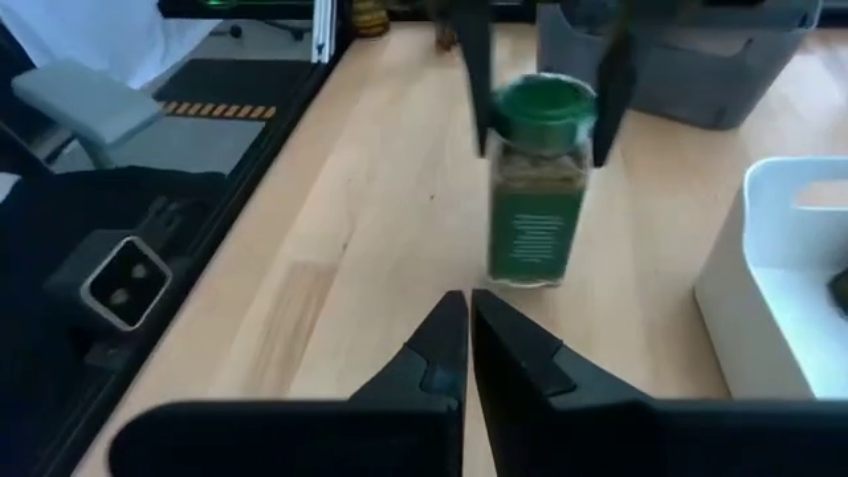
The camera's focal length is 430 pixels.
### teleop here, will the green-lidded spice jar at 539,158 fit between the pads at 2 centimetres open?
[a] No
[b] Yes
a

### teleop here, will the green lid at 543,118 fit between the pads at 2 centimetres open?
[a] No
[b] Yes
a

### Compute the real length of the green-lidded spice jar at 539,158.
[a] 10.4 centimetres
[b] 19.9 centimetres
a

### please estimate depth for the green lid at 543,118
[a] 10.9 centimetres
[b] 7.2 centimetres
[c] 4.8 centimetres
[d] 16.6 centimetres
d

